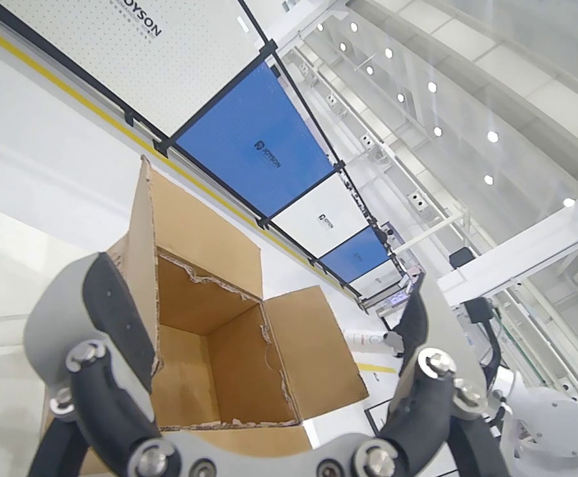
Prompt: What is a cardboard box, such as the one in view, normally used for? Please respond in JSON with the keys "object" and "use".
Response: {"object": "cardboard box", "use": "storing, packing and transporting items"}

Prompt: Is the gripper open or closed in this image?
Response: It is open.

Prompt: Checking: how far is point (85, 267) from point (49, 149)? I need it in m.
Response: 1.76

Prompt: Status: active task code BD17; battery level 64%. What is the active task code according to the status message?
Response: BD17

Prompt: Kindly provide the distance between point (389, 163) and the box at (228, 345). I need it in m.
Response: 6.72

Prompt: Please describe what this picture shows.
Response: The picture, taken at a tilted angle, shows a gripper with two dark-padded fingers in front of an empty, open cardboard container in a bright industrial hall with blue and white partition panels.

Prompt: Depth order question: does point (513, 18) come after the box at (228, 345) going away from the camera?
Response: yes

